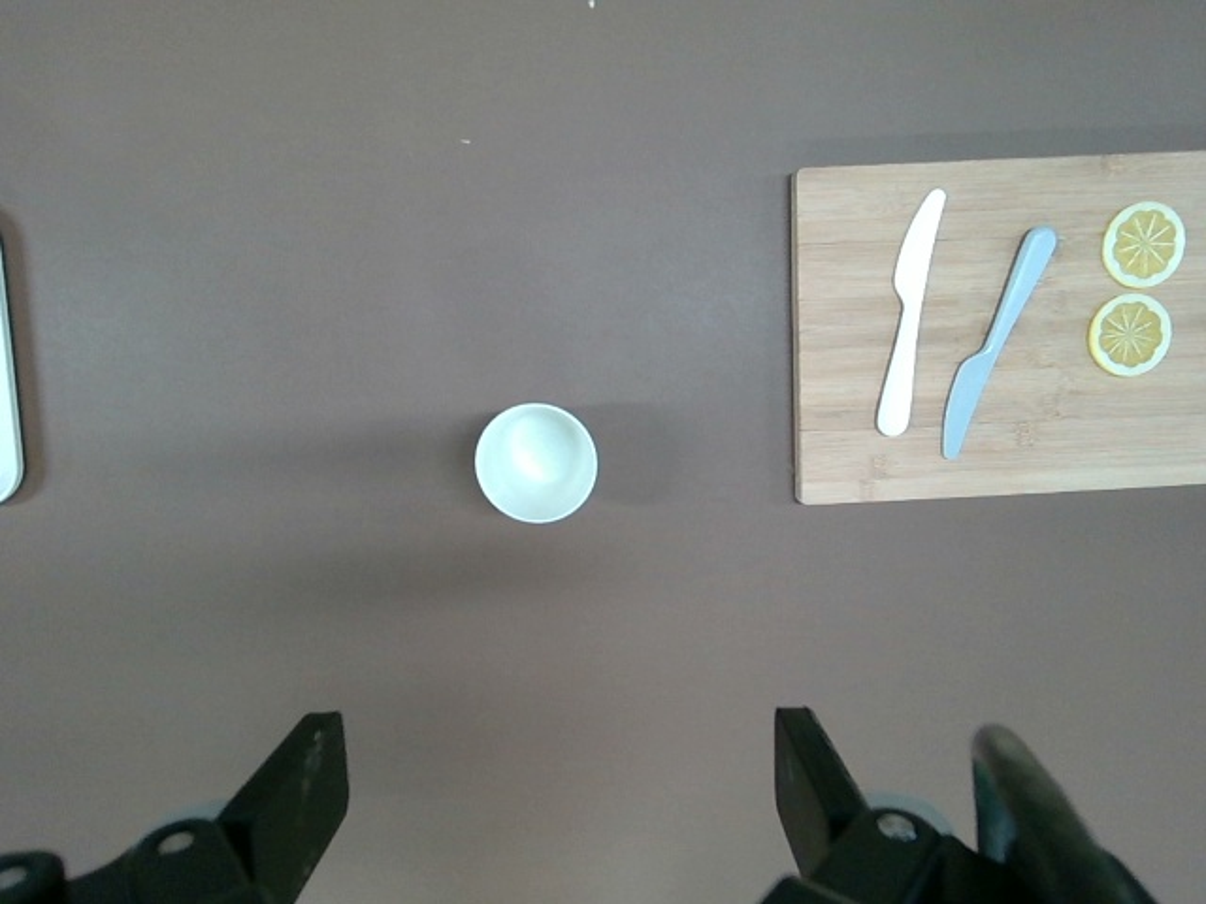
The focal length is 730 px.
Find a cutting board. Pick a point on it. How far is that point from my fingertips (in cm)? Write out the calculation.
Where the fingertips would meet: pixel (559, 720), depth: about 16.4 cm
Cutting board: pixel (1061, 424), depth: about 53.1 cm
Forward = object depth - fingertip depth = 53.1 - 16.4 = 36.7 cm
Right of the fingertips: about 34.5 cm
Down from the fingertips: about -8.2 cm
Distance = sqrt(forward^2 + right^2 + down^2) = sqrt(36.7^2 + 34.5^2 + (-8.2)^2) = 51.0 cm
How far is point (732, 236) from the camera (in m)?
0.521
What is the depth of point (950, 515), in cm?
55.2
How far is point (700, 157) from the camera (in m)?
0.513
